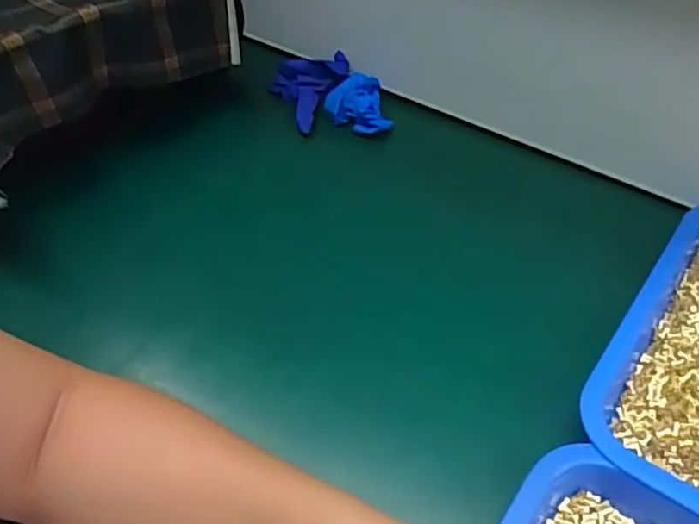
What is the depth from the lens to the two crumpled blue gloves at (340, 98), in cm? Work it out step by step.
Edge pixels: (269, 89), (379, 89)
Physical size across the line of sight ≈ 12.7 cm
Apparent size = 379 - 269 = 110 px
Focal length ≈ 620 px
Depth = focal length · physical size / apparent size = 620 · 12.7 / 110 = 71.6 cm
